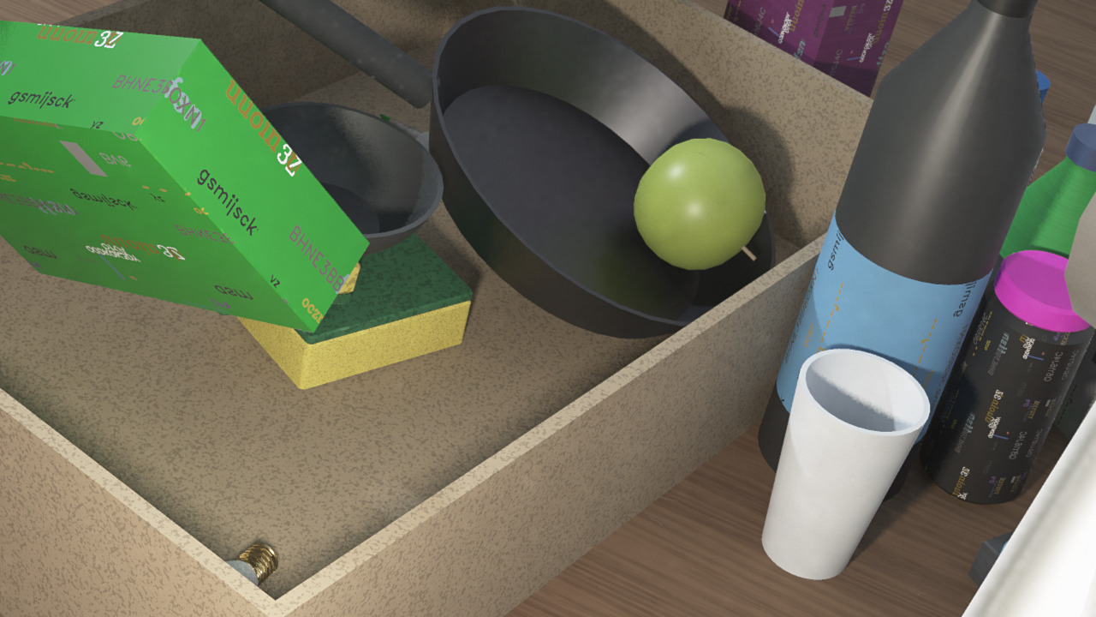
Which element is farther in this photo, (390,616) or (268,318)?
(268,318)

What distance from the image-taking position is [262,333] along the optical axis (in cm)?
112.3

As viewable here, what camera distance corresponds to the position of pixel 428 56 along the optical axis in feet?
4.675

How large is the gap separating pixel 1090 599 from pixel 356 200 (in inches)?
25.35

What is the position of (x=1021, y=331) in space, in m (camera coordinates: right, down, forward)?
(0.252, 0.012, 1.080)

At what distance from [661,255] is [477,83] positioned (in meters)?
0.153

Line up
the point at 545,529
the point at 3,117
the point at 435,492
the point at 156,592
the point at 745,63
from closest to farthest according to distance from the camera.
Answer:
the point at 156,592 < the point at 3,117 < the point at 545,529 < the point at 435,492 < the point at 745,63

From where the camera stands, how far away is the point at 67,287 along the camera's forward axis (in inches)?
44.73

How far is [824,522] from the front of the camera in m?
1.045

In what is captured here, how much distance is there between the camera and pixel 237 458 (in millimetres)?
1053

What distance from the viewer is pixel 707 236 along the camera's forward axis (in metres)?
1.174

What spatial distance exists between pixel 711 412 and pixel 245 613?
1.171ft

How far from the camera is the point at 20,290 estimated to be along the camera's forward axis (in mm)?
1125

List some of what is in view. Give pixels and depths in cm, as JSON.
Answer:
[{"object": "jar", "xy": [1006, 382], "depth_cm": 109.8}, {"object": "box", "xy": [161, 178], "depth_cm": 87.7}]

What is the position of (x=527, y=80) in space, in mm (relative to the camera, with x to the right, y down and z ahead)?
(-13, -140, 1252)

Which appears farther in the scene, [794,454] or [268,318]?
[794,454]

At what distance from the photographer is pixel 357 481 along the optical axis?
41.64 inches

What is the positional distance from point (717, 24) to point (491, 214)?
0.284 metres
